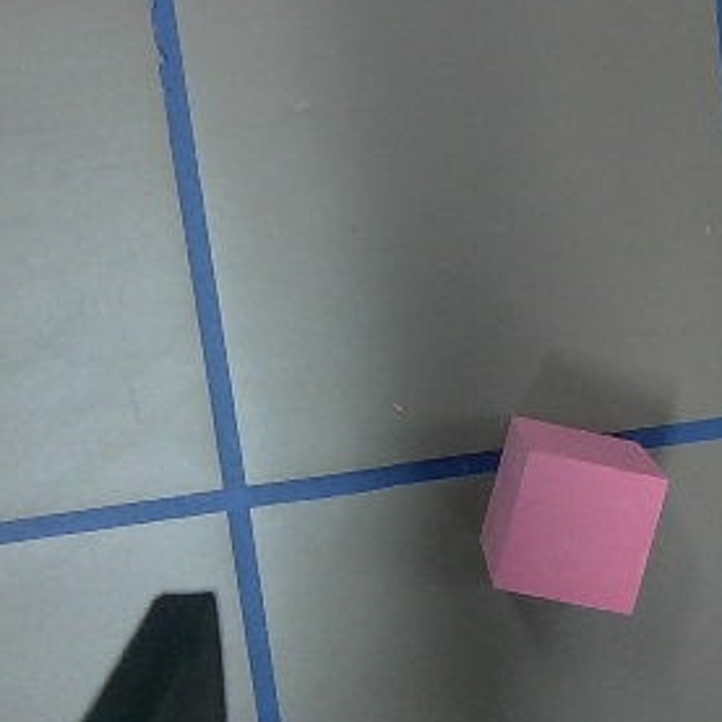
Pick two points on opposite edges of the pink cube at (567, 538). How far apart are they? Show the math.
Actual span ≈ 7.1 cm
Edges: (552, 599), (593, 434)
Span in the image = √((593 - 552)² + (599 - 434)²) = 170 px
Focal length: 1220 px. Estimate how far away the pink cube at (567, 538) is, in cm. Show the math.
Distance from the camera = focal length × actual span / span in the image = 1220 × 7.1 / 170 = 51.0 cm
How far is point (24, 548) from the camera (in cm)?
52.6
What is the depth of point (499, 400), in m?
0.54
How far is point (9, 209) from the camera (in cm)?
50.5
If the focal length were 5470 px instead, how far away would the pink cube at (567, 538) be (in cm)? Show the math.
Distance from the camera = focal length × actual span / span in the image = 5470 × 7.1 / 170 = 228.5 cm
